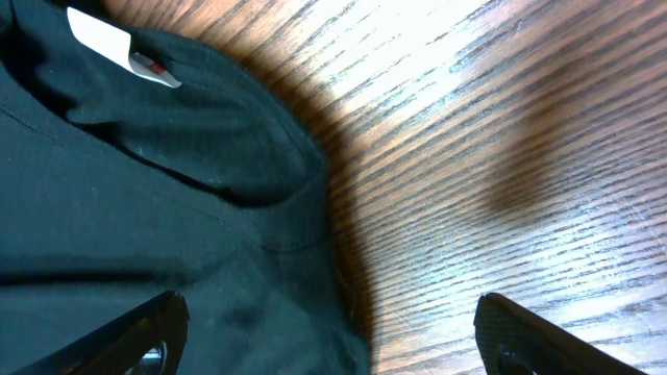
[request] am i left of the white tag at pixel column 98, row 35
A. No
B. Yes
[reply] A. No
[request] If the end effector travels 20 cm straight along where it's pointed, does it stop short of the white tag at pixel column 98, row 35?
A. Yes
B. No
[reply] B. No
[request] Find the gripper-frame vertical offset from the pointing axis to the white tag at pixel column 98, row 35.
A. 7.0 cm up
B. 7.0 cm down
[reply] A. 7.0 cm up
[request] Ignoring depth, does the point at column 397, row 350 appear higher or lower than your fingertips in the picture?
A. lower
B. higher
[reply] A. lower
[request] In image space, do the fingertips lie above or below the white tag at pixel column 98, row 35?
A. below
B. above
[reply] A. below
